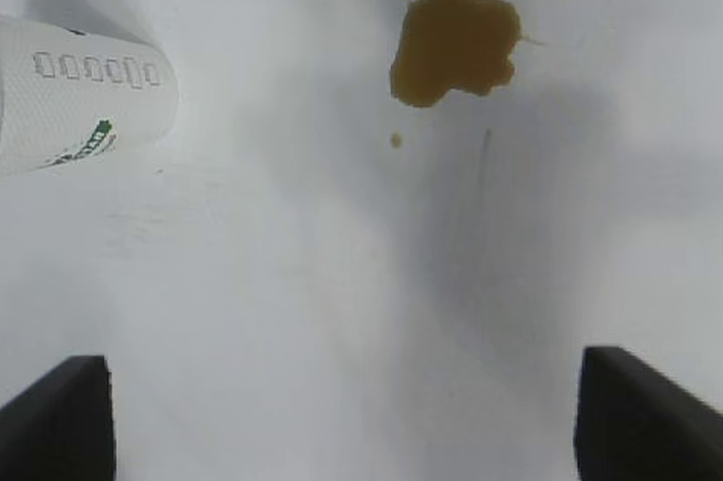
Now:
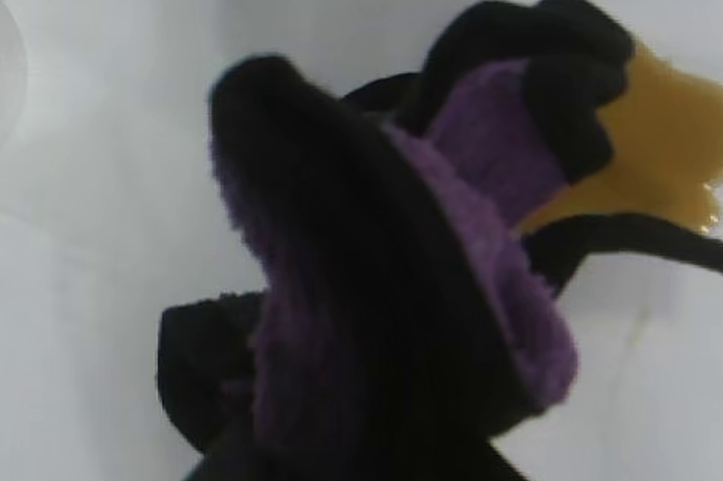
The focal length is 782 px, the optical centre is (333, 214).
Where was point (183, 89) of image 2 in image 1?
[254, 75]
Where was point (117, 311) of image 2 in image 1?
[240, 209]
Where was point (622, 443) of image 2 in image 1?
[505, 214]
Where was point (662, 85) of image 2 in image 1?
[479, 8]
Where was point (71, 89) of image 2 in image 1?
[199, 90]
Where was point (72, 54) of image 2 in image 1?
[197, 70]
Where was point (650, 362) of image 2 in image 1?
[509, 163]
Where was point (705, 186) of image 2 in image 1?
[512, 57]
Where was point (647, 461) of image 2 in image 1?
[519, 221]
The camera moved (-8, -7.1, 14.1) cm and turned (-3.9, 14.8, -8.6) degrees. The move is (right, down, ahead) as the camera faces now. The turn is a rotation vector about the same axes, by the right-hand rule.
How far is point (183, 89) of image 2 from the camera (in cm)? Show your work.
In image 1: (254, 75)
Lens distortion: small
Without the rotation = (254, 75) rotated by (3.9, -14.8, 8.6) degrees = (66, -18)
Disparity in x = 66 − 183 = -117 px
Pixels from centre = 66 − 333 = -267 px
Depth = (focal length × move right − pixels from centre × move ahead) ÷ disparity = (782 × (-8) − (-267) × 14.1) ÷ (-117) = (-6256 − (-3764.7)) ÷ (-117) = -2491.3 ÷ (-117) = 21.3 cm
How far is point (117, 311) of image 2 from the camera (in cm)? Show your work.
In image 1: (240, 209)
Lens distortion: small
Without the rotation = (240, 209) rotated by (3.9, -14.8, 8.6) degrees = (30, 123)
Disparity in y = 123 − 311 = -188 px
Pixels from centre = 123 − 214 = -91 px
Depth = (focal length × move down − pixels from centre × move ahead) ÷ disparity = (782 × (-7.1) − (-91) × 14.1) ÷ (-188) = (-5552.2 − (-1283.1)) ÷ (-188) = -4269.1 ÷ (-188) = 22.7 cm
